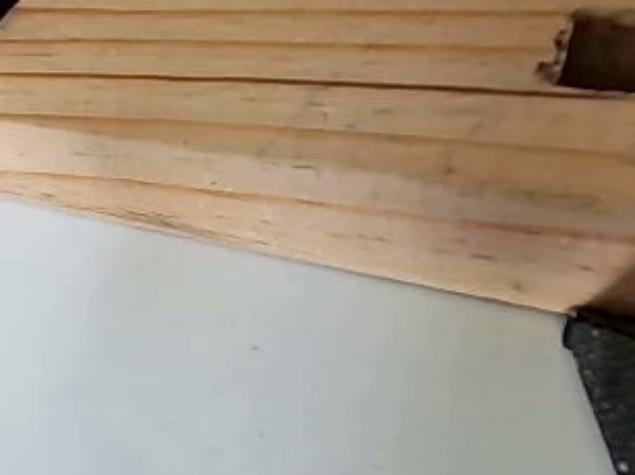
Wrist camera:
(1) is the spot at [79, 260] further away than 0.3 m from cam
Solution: no
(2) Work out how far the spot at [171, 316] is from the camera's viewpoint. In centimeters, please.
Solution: 11.4 cm
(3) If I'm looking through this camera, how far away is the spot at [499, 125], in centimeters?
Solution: 9.1 cm
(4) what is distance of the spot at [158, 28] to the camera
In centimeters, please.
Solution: 10.8 cm
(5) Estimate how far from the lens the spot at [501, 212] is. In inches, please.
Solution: 3.6 in
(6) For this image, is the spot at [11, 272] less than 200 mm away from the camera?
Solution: yes
